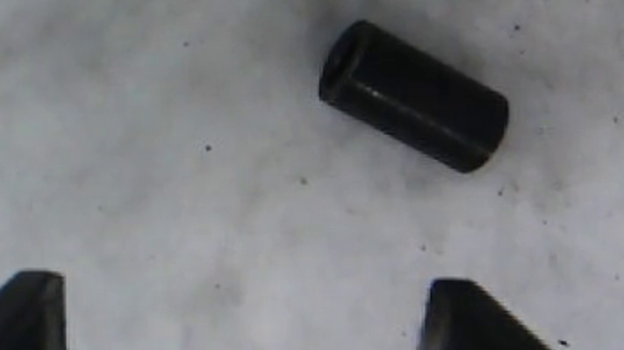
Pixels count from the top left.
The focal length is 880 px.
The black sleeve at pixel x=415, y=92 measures 1.6 cm across.
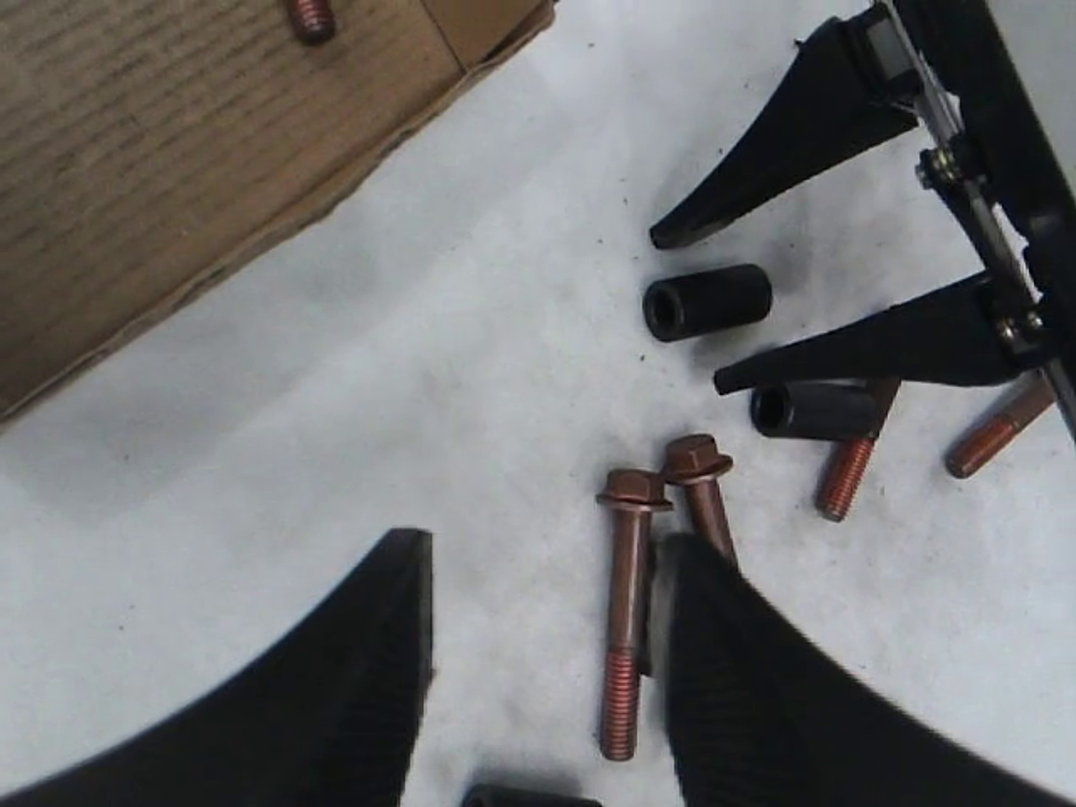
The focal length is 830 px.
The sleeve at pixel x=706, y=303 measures 1.7 cm across.
